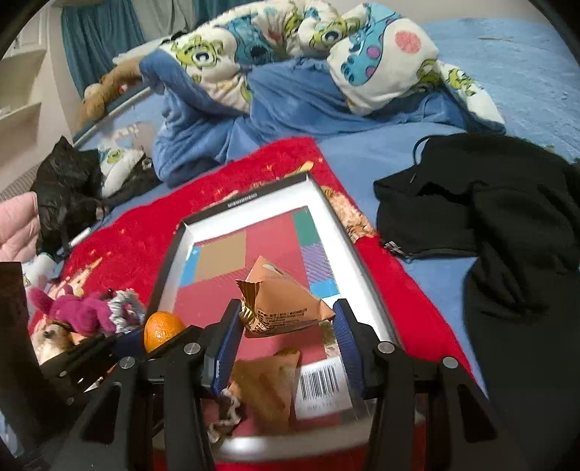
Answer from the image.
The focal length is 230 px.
Relative to the camera, is the point at column 146, row 150 nearer than the tan triangular snack packet seen at column 284, row 305? Reply YES or NO.

NO

Relative to the camera, is the point at column 211, row 374 nearer than the point at column 211, row 239? Reply YES or NO.

YES

Relative to the camera, is the point at column 200, row 263 nearer than the point at column 205, row 359? Reply YES or NO.

NO

